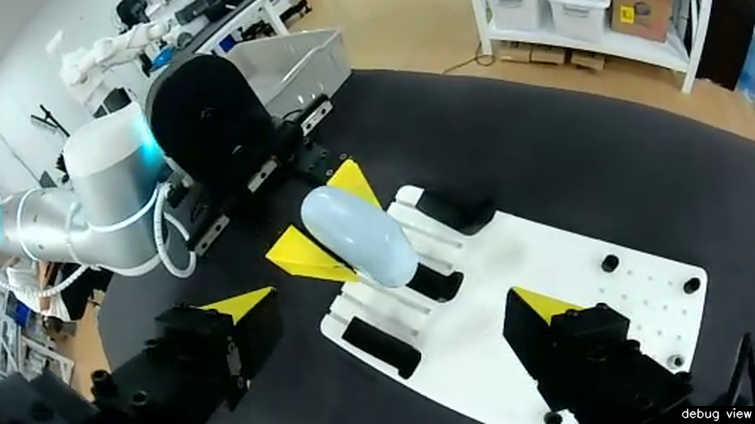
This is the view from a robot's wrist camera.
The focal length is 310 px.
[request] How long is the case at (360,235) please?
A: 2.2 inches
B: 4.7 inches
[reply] A
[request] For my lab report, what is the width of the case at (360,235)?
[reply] 1.0 inches
